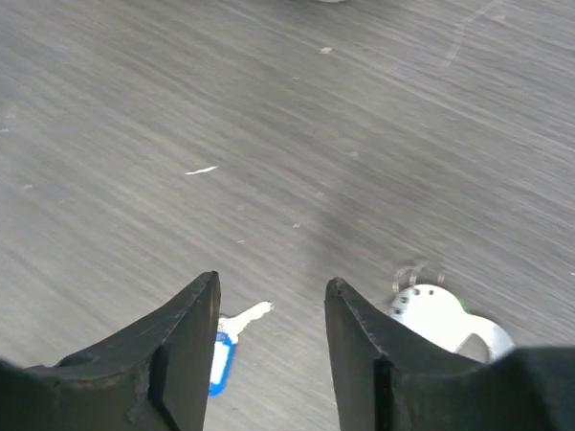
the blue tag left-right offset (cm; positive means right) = -3.5
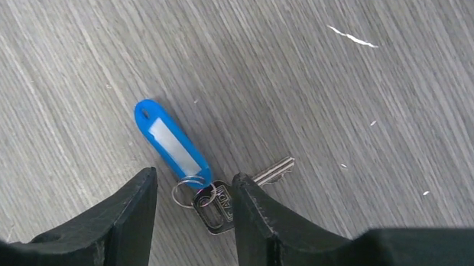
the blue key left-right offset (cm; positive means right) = -1.4
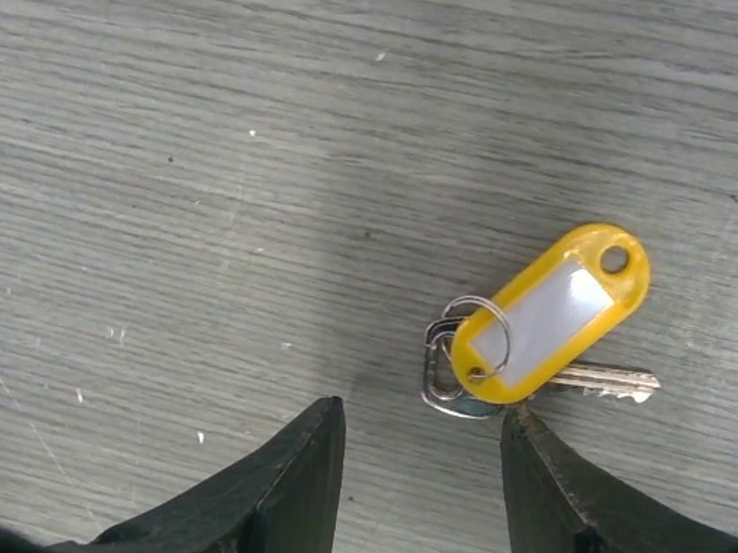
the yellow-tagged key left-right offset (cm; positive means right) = +3.5
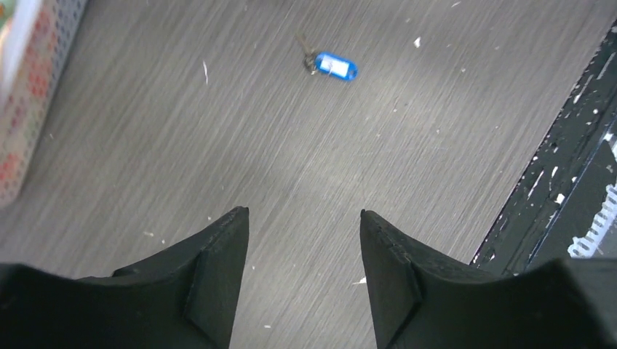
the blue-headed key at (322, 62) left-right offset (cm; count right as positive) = +1.8
